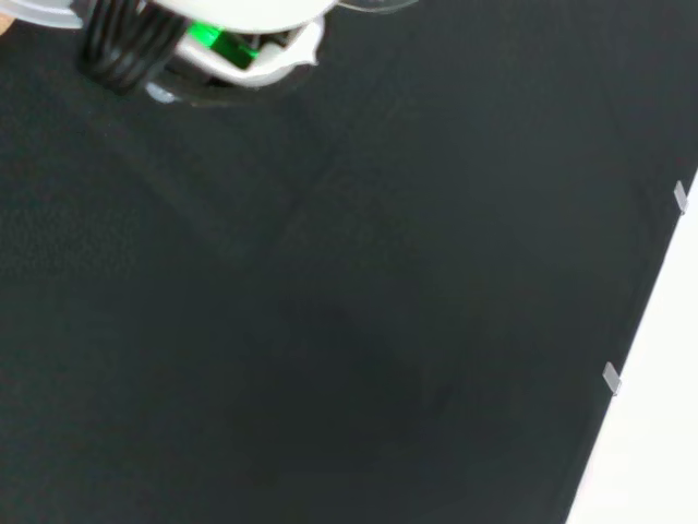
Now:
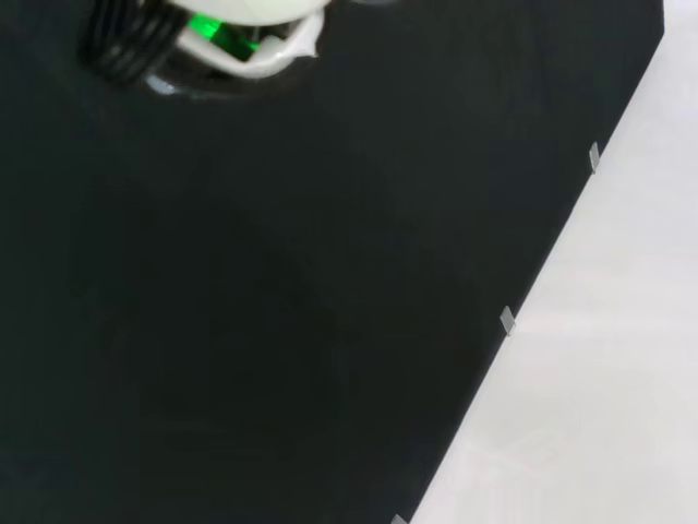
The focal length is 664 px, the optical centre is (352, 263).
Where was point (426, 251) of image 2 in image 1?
[510, 307]
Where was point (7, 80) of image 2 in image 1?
[73, 163]
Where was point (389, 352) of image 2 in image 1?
[484, 418]
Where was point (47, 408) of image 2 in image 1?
[129, 491]
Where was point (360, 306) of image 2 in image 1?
[445, 369]
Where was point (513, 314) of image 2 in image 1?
[617, 371]
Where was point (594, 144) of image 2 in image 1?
[679, 183]
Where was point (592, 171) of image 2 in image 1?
[681, 212]
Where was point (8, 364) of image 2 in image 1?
[88, 445]
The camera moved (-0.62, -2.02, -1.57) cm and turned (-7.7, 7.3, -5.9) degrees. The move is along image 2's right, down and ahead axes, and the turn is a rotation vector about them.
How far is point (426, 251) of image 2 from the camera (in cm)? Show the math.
In image 1: (510, 307)
Lens distortion: small
With the camera's turn undone = (510, 307) rotated by (7.7, -7.3, 5.9) degrees = (422, 229)
Parallax in y = 229 − 251 = -22 px
Pixels from centre = 229 − 263 = -34 px
Depth = (focal length × move down − pixels from centre × move ahead) / parallax = (664 × (-2.02) − (-34) × (-1.57)) / (-22) = (-1341.28 − 53.38) / (-22) = -1394.66 / (-22) = 63.4 cm
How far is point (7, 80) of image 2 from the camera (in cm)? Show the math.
In image 1: (73, 163)
Lens distortion: small
With the camera's turn undone = (73, 163) rotated by (7.7, -7.3, 5.9) degrees = (-26, 23)
Parallax in y = 23 − 80 = -57 px
Pixels from centre = 23 − 263 = -240 px
Depth = (focal length × move down − pixels from centre × move ahead) / parallax = (664 × (-2.02) − (-240) × (-1.57)) / (-57) = (-1341.28 − 376.8) / (-57) = -1718.08 / (-57) = 30.1 cm
